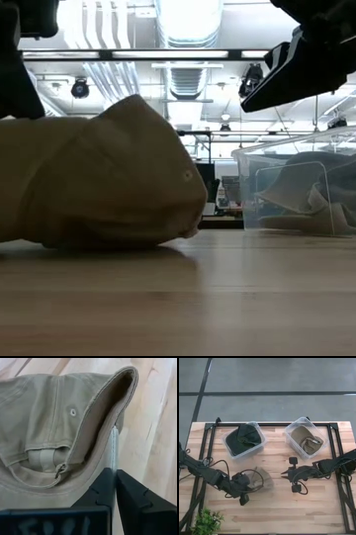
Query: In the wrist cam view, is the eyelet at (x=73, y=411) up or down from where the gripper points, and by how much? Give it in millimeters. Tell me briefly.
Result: Shift 31 millimetres up to line up.
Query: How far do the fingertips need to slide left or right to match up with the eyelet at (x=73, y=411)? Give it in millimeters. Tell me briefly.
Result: Best guess: 44 millimetres to the left.
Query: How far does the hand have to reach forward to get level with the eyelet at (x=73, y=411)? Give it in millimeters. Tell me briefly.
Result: 102 millimetres or so.
